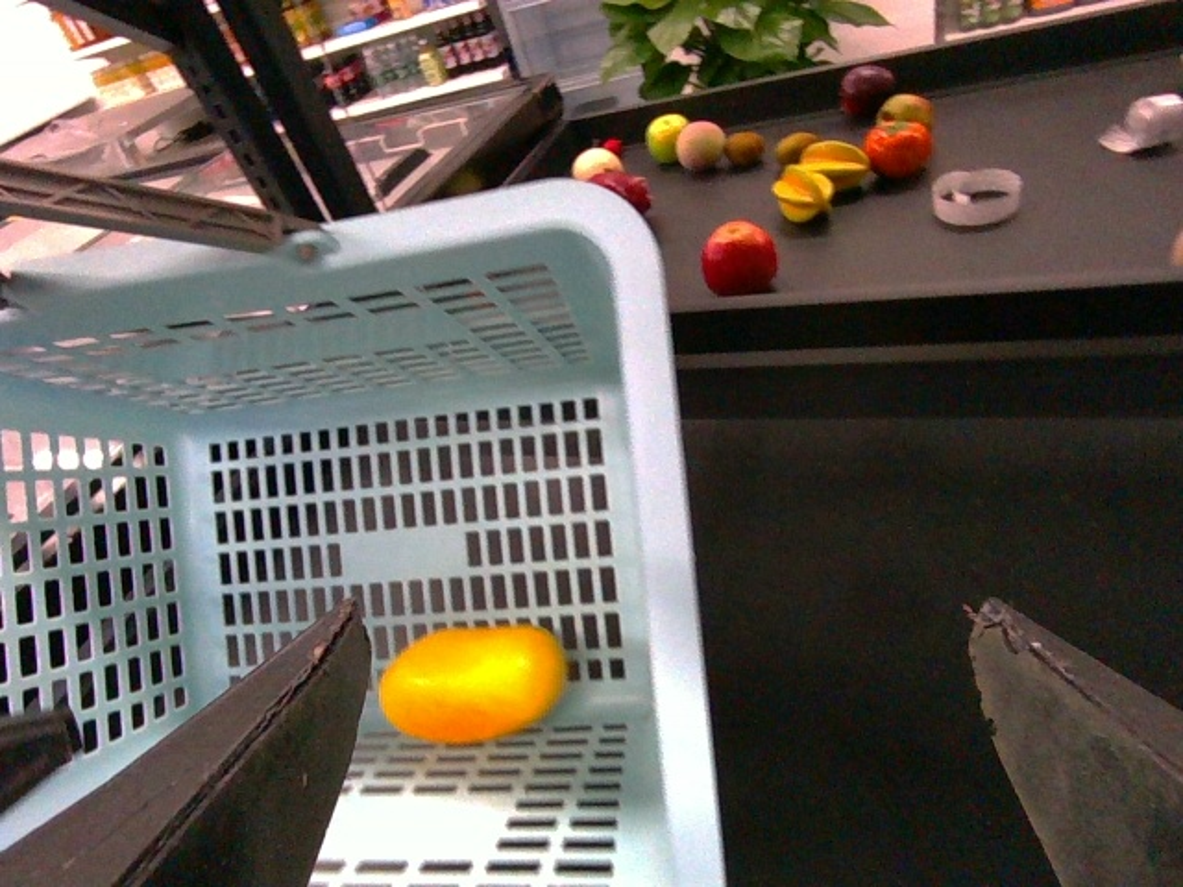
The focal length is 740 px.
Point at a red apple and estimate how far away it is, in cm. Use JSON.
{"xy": [742, 250], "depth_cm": 88.7}
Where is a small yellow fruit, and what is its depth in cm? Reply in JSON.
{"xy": [466, 684], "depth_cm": 40.3}
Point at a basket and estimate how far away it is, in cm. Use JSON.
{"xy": [409, 414], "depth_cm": 46.1}
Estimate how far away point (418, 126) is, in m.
1.48
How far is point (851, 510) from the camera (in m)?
0.63
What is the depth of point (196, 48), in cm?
69.3
